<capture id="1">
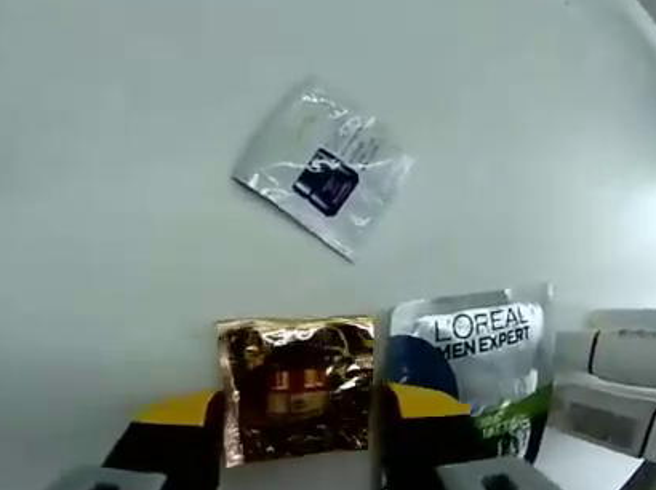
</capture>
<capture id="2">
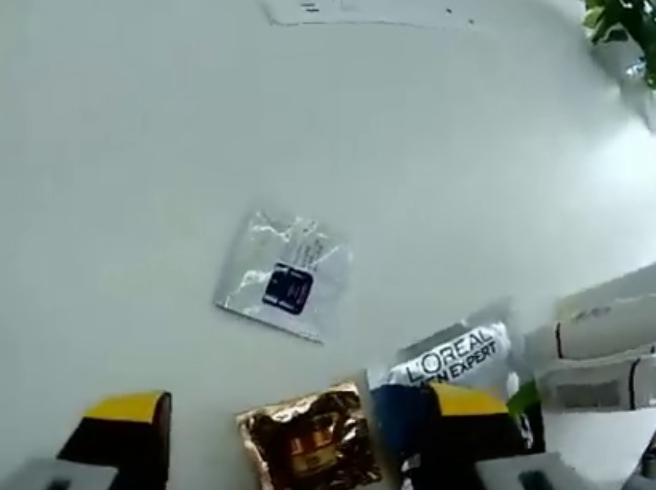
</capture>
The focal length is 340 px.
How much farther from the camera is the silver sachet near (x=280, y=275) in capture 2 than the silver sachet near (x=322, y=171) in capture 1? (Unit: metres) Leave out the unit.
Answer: 0.038
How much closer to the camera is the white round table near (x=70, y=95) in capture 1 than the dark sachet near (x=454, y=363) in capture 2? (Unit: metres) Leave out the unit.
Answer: 0.038
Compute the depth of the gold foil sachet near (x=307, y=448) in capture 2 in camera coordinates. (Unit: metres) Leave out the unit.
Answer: 0.147
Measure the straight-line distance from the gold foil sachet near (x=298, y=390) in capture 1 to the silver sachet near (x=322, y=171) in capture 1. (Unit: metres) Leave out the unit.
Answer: 0.092
